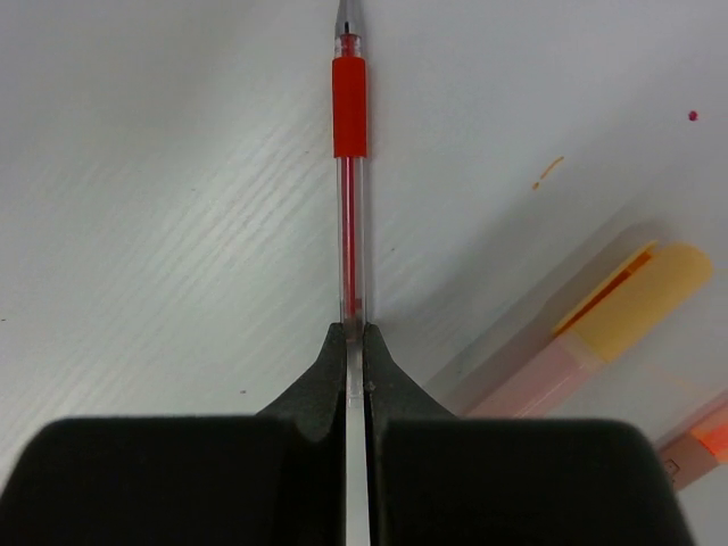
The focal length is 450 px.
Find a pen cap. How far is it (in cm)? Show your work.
Location: (645, 289)
Edges: (583, 342), (693, 248)
Size in the image = sqrt((693 - 583)^2 + (342 - 248)^2) = 145 px
Actual size ≈ 4.0 cm
Depth = focal length * actual size / size in the image = 450 * 4.0 / 145 = 12.4 cm
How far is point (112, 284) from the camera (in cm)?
15.8
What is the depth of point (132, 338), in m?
0.161
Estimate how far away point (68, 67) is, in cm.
14.8
